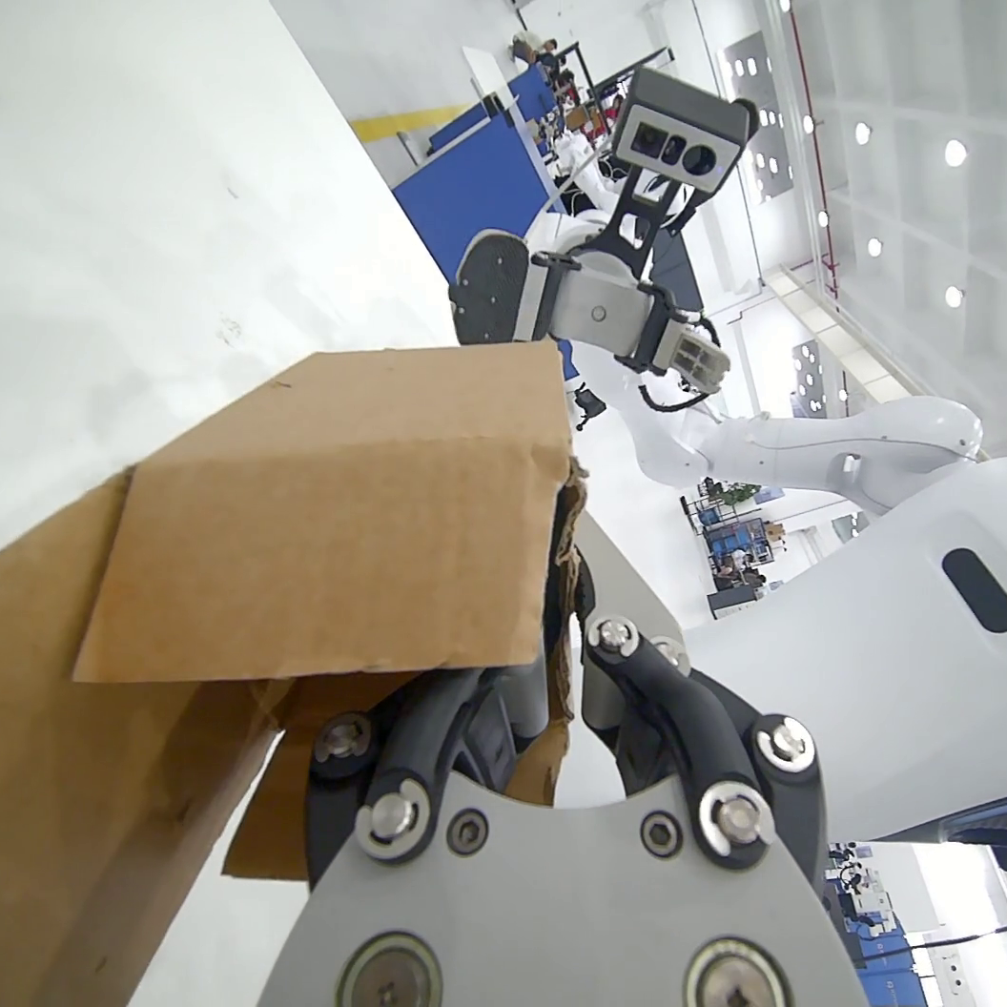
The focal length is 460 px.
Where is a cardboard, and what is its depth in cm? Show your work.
Location: (364, 498)
Opposite edges: (120, 525), (552, 503)
Apparent size = sqrt((552 - 120)**2 + (525 - 503)**2) = 433 px
Actual size ~ 6.8 cm
Distance = focal length * actual size / apparent size = 460 * 6.8 / 433 = 7.2 cm
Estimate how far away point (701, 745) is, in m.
0.070
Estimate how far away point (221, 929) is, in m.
0.193
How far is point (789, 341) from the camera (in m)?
6.331
